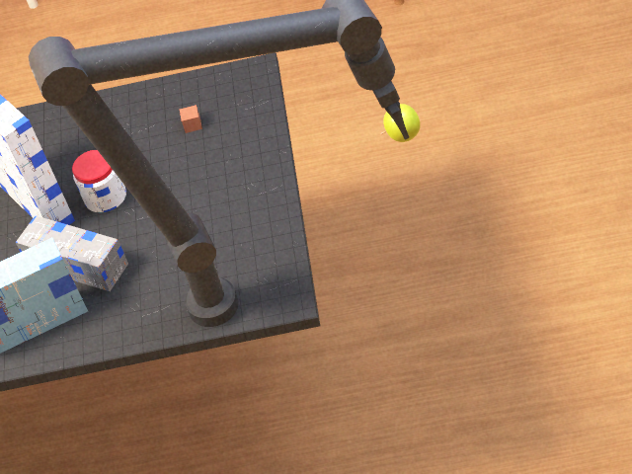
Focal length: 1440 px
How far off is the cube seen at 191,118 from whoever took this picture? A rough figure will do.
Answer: 2.9 metres
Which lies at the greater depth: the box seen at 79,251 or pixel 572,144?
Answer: pixel 572,144
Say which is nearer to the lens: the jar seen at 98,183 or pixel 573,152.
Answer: the jar seen at 98,183
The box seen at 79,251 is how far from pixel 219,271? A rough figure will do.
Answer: 0.3 metres
